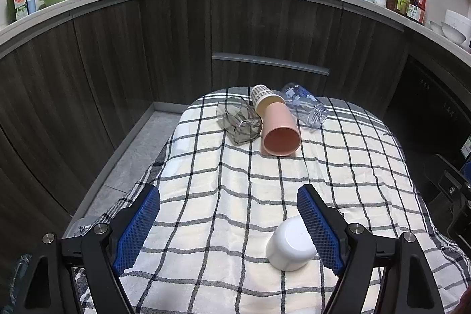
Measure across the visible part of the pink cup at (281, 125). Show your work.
Real span ≈ 11.4 cm
Endpoints: (281, 103), (281, 156)
Span in the image = 156 − 103 = 53 px
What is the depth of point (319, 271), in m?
0.226
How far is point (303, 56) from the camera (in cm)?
88.7
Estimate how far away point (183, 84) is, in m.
1.128
